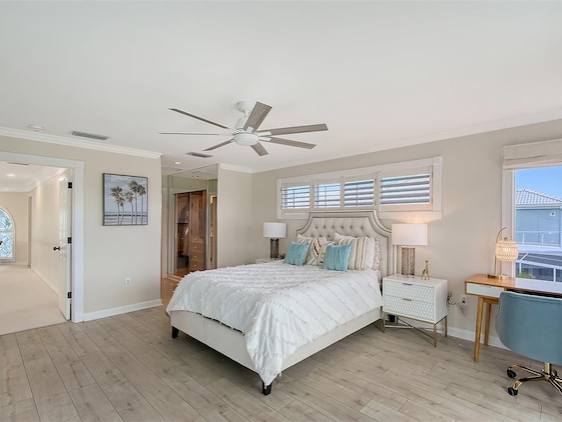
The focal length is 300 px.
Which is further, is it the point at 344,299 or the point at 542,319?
the point at 344,299

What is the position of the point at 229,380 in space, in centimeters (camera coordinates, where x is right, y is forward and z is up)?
(-46, 262, -150)

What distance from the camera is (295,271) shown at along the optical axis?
12.7ft

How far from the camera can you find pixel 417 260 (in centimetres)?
394

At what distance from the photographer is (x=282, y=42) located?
181 cm

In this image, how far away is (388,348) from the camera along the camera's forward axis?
3.30 metres

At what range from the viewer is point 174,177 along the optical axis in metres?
6.96

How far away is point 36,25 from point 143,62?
567 millimetres

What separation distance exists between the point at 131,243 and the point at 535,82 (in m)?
5.14

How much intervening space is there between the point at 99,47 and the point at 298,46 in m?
1.26

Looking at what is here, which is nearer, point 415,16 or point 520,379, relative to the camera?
point 415,16

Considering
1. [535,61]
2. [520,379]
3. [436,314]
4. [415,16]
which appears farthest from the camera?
[436,314]

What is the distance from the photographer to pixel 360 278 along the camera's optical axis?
357cm

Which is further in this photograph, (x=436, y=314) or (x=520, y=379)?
(x=436, y=314)

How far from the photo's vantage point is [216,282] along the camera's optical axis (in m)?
3.11

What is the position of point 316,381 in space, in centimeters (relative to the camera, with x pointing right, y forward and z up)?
(32, 262, -150)

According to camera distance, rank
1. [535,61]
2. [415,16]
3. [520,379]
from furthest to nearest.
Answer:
[520,379]
[535,61]
[415,16]

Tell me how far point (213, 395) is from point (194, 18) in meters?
2.65

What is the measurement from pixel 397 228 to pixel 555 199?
5.22 feet

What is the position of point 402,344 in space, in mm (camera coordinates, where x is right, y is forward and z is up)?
(1403, 3405, -1534)

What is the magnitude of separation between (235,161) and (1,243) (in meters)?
8.71

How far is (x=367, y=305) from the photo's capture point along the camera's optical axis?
3.50m

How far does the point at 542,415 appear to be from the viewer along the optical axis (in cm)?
216
